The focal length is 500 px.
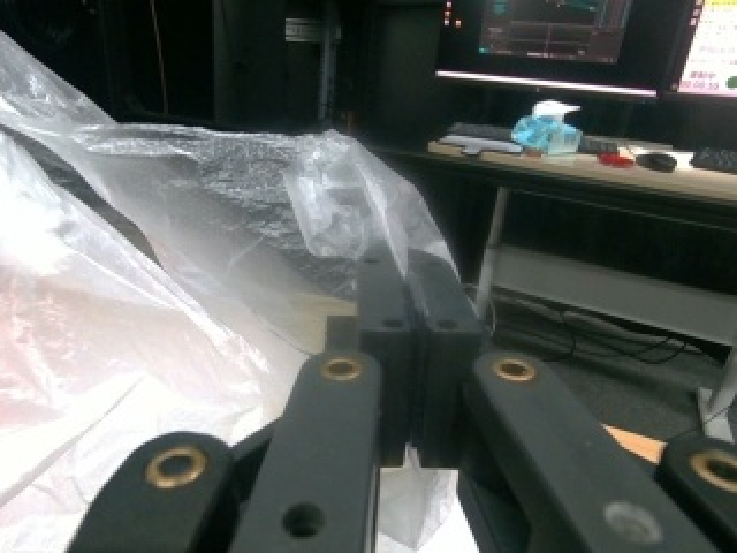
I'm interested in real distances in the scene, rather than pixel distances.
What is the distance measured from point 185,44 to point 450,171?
820 millimetres

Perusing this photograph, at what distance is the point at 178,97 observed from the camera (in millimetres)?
1382

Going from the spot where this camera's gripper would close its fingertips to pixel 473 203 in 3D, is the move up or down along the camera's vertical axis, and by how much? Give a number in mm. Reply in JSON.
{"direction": "up", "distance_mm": 240}

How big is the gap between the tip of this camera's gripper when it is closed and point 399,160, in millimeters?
973

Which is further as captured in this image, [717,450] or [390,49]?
[390,49]

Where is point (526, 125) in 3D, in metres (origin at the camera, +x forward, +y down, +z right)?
(1.228, -0.369, 0.384)

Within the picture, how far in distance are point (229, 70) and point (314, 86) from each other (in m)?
0.60

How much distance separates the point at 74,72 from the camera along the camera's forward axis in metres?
1.32

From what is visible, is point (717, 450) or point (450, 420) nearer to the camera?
point (717, 450)

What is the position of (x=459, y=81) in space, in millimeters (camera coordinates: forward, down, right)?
(1463, -568, 264)

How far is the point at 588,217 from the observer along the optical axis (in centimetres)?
154.6

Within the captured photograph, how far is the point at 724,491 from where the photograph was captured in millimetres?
53

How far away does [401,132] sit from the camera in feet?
6.15

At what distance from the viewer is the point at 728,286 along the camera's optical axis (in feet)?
4.87

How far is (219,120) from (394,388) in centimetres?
141.5

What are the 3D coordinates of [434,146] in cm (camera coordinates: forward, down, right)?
(115.5, -29.9, 15.0)

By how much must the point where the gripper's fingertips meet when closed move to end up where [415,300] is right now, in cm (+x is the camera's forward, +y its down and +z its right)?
(-2.1, -0.2, 0.2)

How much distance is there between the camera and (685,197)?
924mm

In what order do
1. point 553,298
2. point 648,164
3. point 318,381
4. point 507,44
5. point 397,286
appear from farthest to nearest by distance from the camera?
point 553,298, point 507,44, point 648,164, point 397,286, point 318,381

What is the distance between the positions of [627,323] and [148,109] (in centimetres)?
175.5

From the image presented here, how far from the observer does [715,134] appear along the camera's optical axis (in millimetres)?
1333

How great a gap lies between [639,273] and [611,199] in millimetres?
680

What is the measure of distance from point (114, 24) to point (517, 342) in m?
1.57

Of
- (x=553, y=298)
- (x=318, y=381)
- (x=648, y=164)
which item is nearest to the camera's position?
(x=318, y=381)

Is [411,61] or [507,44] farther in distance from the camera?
[411,61]

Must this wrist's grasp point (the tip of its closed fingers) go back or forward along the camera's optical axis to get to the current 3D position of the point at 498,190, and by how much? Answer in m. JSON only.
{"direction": "forward", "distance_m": 1.456}

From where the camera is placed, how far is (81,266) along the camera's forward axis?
0.17 m
